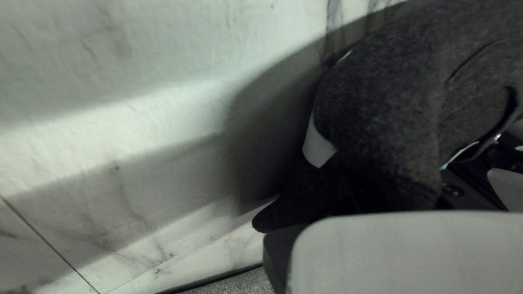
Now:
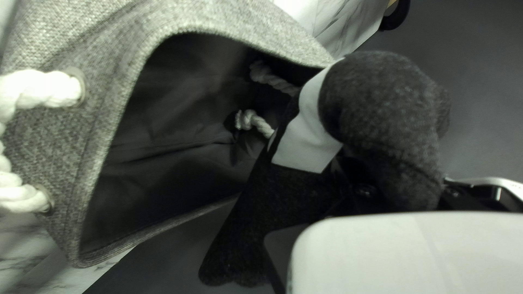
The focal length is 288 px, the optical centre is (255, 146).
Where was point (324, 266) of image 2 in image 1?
on the gripper
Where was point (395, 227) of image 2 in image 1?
on the gripper
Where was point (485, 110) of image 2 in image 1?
out of view
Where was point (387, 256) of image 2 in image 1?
on the gripper
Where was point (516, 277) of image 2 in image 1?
on the gripper
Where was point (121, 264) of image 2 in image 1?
out of view
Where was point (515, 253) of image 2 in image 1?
on the gripper
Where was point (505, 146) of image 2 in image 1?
out of view
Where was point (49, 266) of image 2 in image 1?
out of view
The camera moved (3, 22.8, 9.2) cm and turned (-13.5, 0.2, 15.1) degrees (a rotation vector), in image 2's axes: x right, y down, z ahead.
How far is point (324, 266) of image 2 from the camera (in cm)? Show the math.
In image 1: it moves with the camera, so can't triangulate
Depth ~ 6.6 cm
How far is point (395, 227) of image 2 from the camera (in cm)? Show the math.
In image 1: it moves with the camera, so can't triangulate
Depth ~ 7.4 cm
